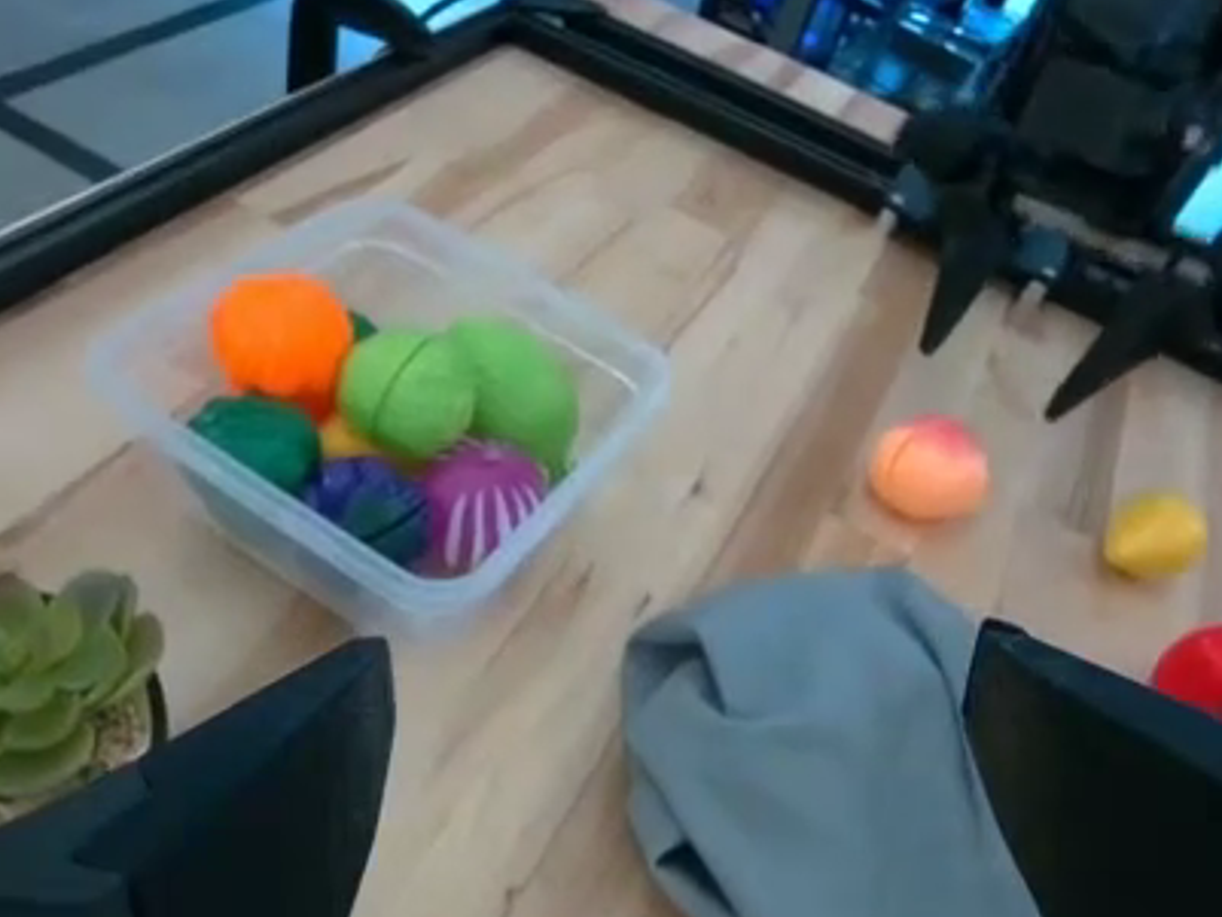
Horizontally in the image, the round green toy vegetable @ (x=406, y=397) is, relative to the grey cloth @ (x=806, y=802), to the left.
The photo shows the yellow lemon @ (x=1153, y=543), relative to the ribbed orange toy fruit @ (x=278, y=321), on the right.
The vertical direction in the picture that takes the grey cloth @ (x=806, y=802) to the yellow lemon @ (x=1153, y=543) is up.
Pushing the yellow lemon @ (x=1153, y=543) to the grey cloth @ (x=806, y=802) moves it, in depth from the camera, closer
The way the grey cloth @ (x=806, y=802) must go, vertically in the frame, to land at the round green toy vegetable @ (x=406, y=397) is up.
